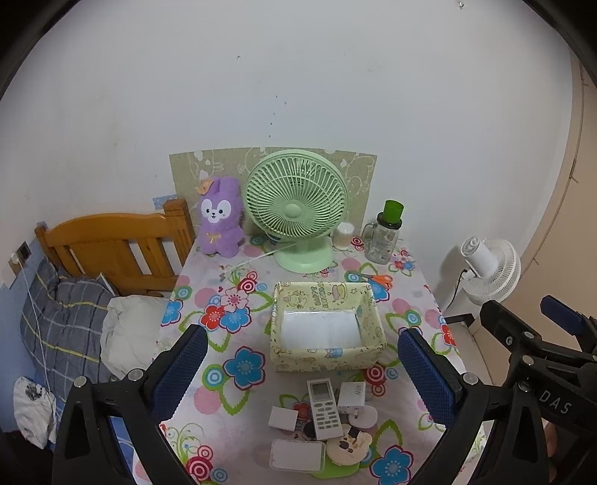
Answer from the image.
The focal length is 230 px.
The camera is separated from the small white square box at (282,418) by 316 mm.
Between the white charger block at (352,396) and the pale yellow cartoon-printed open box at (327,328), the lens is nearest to the white charger block.
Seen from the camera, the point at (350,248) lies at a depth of 703 mm.
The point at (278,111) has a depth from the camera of 486 mm.
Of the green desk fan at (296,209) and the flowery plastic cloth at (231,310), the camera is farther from the flowery plastic cloth.
